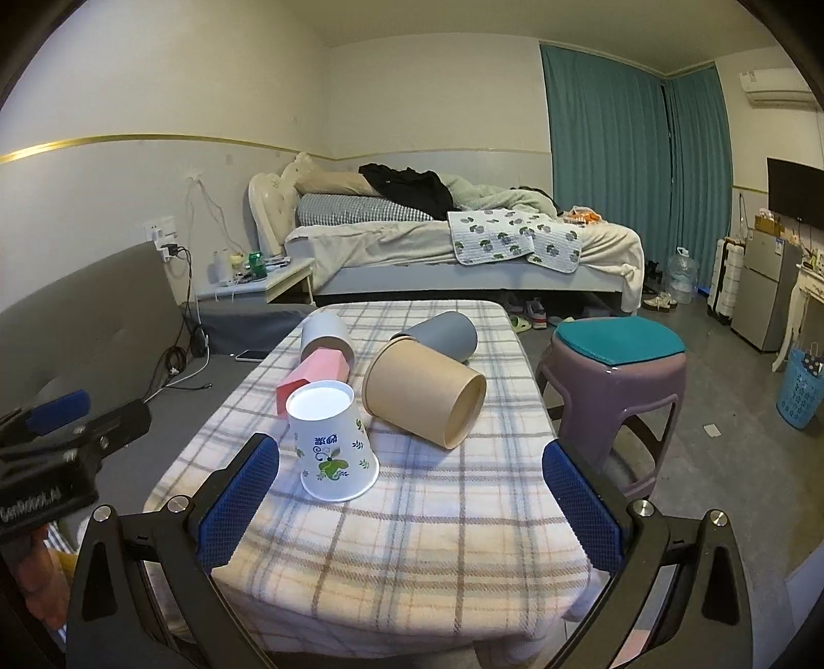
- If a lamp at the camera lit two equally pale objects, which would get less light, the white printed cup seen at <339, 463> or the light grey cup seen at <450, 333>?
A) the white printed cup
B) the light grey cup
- B) the light grey cup
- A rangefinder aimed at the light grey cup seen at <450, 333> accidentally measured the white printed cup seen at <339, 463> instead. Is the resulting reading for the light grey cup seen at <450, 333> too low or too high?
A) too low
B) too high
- A) too low
